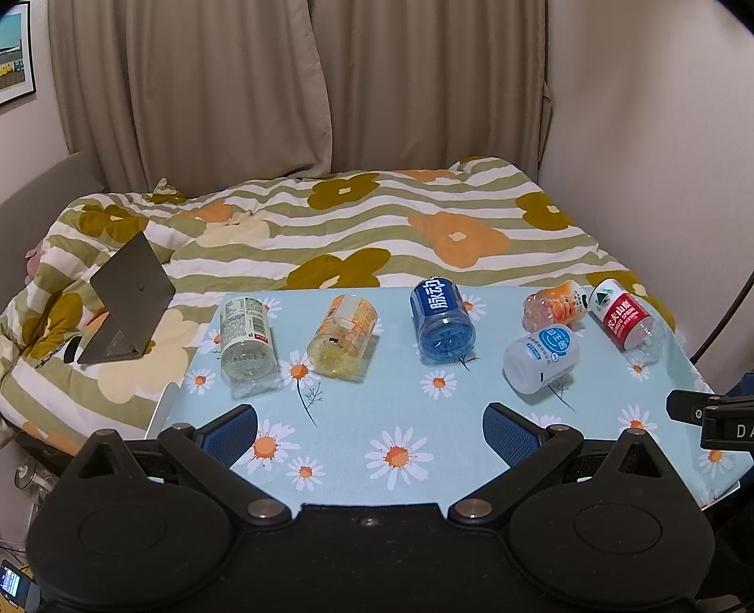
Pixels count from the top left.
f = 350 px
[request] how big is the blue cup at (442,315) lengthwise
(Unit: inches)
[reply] 4.0 in
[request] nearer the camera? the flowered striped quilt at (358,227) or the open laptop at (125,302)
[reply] the open laptop
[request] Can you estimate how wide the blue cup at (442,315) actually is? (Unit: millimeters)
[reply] 62 mm
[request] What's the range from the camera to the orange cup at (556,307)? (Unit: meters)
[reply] 0.388 m
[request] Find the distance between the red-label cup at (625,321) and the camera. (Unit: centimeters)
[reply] 37.5 cm
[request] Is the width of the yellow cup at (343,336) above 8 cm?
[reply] no
